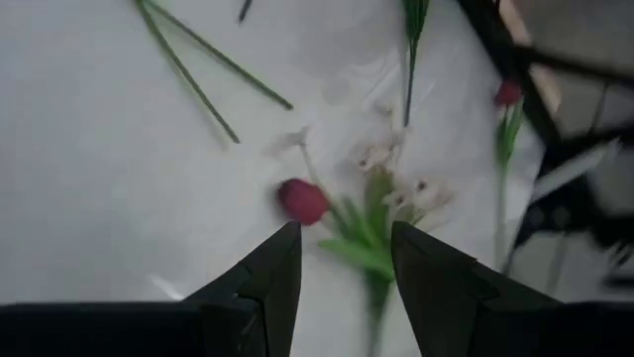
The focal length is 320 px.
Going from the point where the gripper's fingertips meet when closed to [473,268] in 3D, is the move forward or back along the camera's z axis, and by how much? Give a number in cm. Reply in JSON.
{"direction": "back", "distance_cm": 3.8}

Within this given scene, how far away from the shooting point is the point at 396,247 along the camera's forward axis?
0.098 meters

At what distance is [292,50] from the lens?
0.332 metres

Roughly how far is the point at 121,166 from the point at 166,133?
42 mm

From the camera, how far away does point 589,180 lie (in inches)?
26.33

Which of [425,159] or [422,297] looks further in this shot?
[425,159]

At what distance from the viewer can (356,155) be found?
358 millimetres

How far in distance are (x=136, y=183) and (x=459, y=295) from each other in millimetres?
245

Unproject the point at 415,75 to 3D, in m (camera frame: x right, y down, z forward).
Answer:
(0.130, -0.143, 0.432)

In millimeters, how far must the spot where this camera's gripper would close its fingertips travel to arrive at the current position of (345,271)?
233

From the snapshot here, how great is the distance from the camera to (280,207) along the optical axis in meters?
0.302

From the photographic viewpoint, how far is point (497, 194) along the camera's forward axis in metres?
0.498

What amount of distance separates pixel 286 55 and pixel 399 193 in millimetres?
191

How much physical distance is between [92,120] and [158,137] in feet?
0.148

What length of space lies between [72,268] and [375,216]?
0.262 m

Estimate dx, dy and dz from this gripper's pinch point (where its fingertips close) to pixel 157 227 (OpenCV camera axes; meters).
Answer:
(-0.135, 0.016, 0.137)

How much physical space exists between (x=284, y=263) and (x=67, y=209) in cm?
21.9

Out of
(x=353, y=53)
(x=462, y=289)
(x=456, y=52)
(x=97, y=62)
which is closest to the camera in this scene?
(x=462, y=289)

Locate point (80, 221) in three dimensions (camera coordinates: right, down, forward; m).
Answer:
(-0.166, 0.028, 0.222)

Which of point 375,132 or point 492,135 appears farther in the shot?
point 492,135

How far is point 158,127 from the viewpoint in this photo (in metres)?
0.255

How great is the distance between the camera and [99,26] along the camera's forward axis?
24.2 cm

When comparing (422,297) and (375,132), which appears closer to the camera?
(422,297)

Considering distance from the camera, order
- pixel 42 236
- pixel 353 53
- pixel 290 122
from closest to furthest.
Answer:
pixel 42 236
pixel 290 122
pixel 353 53

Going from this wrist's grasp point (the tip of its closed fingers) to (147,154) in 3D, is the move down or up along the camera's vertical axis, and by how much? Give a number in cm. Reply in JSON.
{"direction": "up", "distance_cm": 4.0}

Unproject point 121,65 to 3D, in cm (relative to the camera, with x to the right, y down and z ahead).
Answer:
(-15.4, -9.0, 24.7)

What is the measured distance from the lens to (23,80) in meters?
0.215
